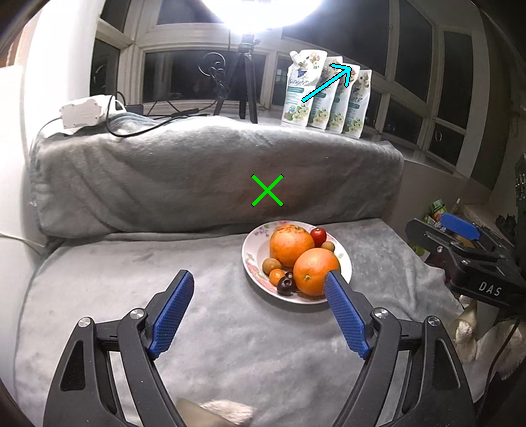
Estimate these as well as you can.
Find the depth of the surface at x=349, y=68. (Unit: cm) 41.9 centimetres
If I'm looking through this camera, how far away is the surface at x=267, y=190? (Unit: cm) 34.1 centimetres
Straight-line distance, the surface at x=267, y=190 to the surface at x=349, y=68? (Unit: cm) 45.9 centimetres
